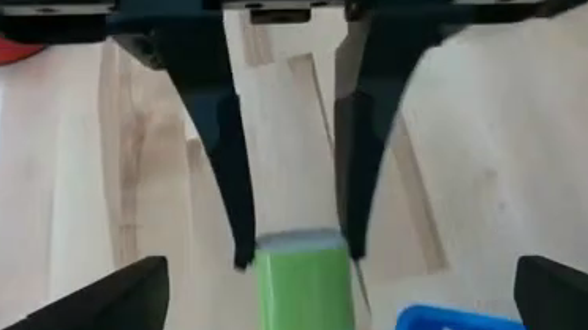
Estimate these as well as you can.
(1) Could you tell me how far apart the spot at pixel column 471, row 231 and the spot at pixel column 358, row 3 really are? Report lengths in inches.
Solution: About 6.1 inches apart.
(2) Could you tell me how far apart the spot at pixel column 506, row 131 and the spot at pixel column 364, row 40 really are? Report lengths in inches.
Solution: About 6.8 inches apart.
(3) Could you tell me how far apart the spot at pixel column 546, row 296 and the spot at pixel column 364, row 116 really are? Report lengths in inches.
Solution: About 2.8 inches apart.
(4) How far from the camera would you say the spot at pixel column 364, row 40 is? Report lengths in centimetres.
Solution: It's 14.4 centimetres away.
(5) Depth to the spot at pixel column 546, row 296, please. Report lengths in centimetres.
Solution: About 9.4 centimetres from the camera.
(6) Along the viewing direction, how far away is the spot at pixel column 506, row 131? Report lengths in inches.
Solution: Around 11.2 inches.
